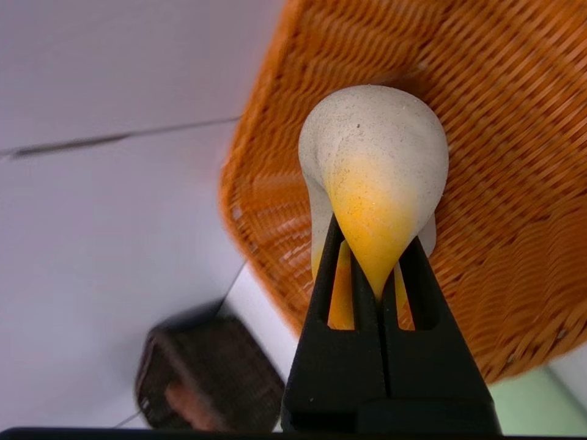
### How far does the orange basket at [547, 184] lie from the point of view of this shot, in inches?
That's 7.9in.

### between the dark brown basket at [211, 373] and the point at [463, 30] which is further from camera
The dark brown basket at [211, 373] is further away.

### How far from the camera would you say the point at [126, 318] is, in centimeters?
Maybe 41.7cm.

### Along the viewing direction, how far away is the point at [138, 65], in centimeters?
The depth is 18.6cm.

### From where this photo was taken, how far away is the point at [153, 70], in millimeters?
It's about 193mm away.

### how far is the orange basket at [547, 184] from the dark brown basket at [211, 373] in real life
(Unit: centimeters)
About 39.2cm, straight-line.

